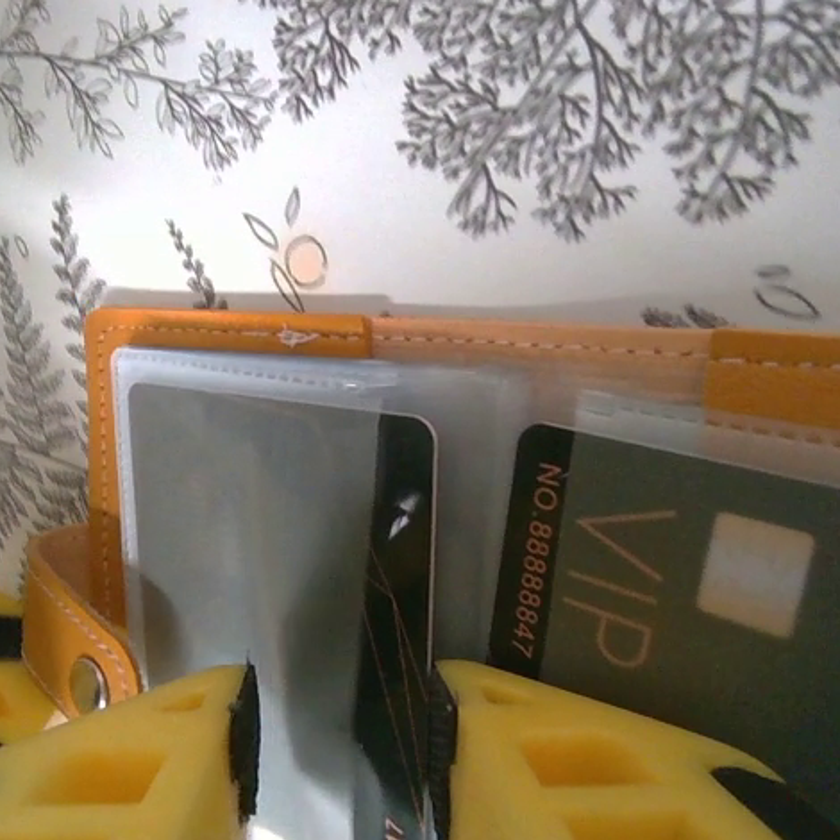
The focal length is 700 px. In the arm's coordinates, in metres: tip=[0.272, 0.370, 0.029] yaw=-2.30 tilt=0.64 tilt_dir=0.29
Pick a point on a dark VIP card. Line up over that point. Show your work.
Dark VIP card: at (390, 724)
Going straight down, the gripper lands at: (351, 687)
Offset right in the image ~ 0.005 m
Offset up in the image ~ -0.003 m
Image right, in the arm's axes = (cos(yaw), sin(yaw)) = (cos(-2.30), sin(-2.30)) = (-0.666, -0.746)
Image up, in the arm's axes = (-sin(yaw), cos(yaw)) = (0.746, -0.666)
Move = offset right * image right + offset up * image up = 0.005 * (-0.666, -0.746) + (-0.003) * (0.746, -0.666) = (-0.006, -0.002) m
Target = tip + move = (0.272, 0.370) + (-0.006, -0.002) = (0.266, 0.368) m
Length of the move = sqrt((-0.006)**2 + (-0.002)**2) = 0.006 m
Lined up to begin with (within 0.02 m)? 0.006 < 0.02, so yes
